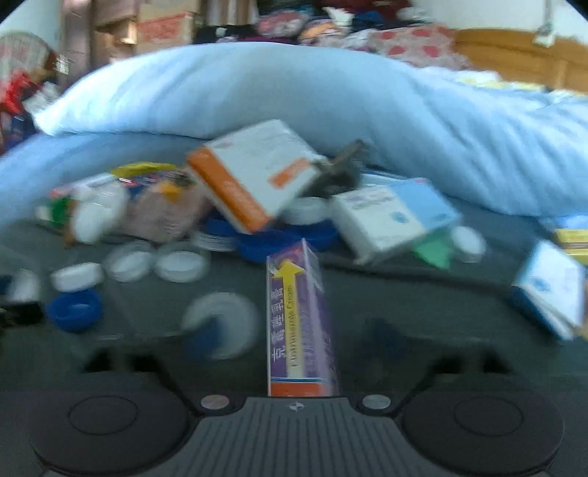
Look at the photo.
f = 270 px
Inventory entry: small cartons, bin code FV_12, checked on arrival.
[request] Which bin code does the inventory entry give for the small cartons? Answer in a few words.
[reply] FV_12
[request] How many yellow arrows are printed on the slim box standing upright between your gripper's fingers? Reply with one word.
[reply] One
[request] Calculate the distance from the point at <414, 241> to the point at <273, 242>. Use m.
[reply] The real-world distance between the point at <414, 241> and the point at <273, 242> is approximately 0.117 metres.
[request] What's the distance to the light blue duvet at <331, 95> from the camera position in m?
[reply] The light blue duvet at <331, 95> has a depth from the camera of 0.378 metres.
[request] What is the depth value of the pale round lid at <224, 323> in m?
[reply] The distance from the camera to the pale round lid at <224, 323> is 0.156 metres.
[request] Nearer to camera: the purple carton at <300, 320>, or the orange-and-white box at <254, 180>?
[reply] Of the two, the purple carton at <300, 320> and the orange-and-white box at <254, 180>, the one nearest the camera is the purple carton.
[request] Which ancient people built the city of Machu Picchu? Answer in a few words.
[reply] The Inca
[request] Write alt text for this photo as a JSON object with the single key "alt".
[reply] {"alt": "A robot gripper around a slim carton, with assorted boxes and round lids scattered on a dark cloth behind it"}
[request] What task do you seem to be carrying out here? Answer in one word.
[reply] Grasping
